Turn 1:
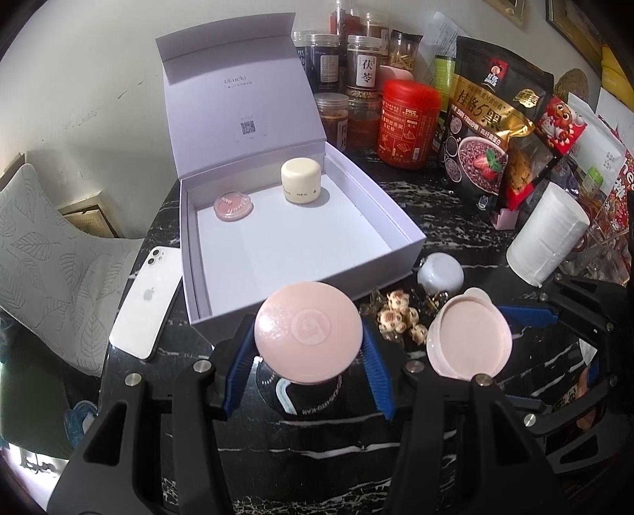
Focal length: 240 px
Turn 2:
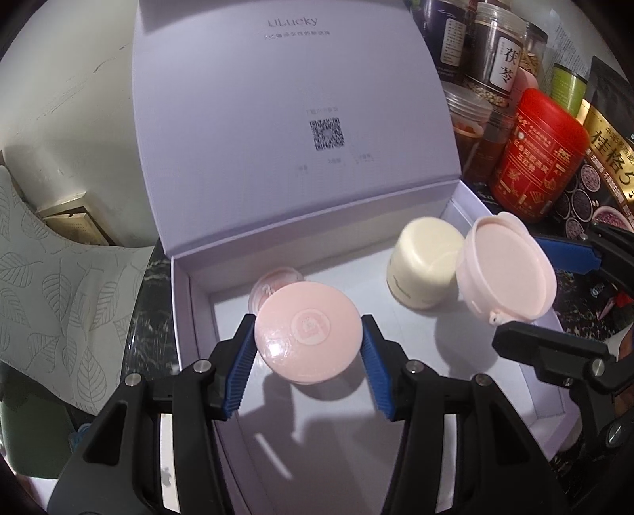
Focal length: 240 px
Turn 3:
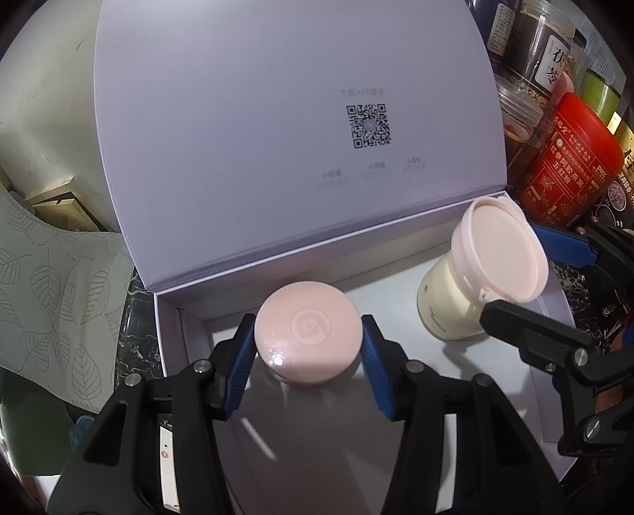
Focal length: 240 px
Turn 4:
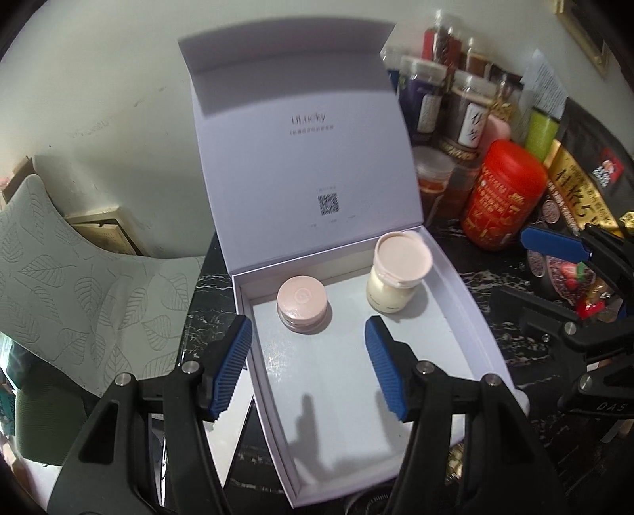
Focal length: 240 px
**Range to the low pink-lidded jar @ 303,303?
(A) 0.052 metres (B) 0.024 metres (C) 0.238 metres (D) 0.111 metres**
C

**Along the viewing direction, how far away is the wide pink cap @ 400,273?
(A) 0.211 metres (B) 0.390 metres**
A

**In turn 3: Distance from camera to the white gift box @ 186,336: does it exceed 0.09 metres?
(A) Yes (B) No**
A

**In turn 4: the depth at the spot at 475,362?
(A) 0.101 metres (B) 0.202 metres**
B

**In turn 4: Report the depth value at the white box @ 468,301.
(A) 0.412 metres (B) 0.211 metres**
B

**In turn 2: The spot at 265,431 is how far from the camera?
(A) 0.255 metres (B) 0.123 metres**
B

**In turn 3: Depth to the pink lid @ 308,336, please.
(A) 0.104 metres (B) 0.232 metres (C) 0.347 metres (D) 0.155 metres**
A

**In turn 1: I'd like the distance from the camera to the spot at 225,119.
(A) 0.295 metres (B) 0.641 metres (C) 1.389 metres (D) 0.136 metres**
A

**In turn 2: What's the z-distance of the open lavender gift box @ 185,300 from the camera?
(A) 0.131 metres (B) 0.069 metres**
A

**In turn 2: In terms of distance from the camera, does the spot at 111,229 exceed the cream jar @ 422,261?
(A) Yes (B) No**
A

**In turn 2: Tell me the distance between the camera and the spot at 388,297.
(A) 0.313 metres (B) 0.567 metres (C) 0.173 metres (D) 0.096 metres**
C

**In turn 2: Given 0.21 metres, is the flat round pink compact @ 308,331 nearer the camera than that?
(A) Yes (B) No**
A

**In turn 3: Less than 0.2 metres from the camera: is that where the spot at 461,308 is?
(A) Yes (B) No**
A

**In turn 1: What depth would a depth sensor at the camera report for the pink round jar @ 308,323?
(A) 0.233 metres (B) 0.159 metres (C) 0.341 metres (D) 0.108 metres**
D

